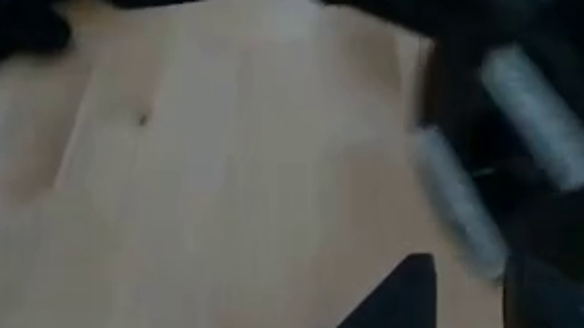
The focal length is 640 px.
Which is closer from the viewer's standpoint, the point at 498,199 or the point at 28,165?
the point at 498,199

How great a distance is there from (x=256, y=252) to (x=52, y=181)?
0.121 metres

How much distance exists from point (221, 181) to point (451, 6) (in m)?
0.161

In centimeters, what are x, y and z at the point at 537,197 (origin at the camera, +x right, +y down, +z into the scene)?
(5.4, 0.7, 13.4)

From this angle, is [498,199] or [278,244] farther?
[278,244]

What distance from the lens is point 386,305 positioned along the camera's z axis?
8.1cm

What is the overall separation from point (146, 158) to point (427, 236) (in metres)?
0.147

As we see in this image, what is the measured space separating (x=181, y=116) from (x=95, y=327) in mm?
117

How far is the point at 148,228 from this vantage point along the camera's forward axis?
294 mm

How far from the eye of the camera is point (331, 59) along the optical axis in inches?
13.45

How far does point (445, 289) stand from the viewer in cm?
23.3

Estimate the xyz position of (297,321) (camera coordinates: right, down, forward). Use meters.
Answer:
(0.003, 0.059, 0.241)

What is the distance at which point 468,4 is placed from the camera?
0.162 m

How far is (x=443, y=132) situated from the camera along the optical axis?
0.521 feet

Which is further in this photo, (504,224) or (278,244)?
(278,244)

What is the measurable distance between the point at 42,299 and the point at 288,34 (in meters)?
0.184

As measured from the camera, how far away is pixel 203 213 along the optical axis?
29.1cm

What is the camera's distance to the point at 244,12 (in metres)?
0.391

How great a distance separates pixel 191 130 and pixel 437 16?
182mm

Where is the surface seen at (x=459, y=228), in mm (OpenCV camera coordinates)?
(42, 16, 157)

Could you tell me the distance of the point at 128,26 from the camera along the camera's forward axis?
16.14 inches

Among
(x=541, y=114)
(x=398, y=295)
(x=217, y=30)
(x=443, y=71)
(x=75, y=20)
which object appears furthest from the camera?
(x=75, y=20)

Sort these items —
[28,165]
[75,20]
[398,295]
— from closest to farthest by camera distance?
[398,295] → [28,165] → [75,20]
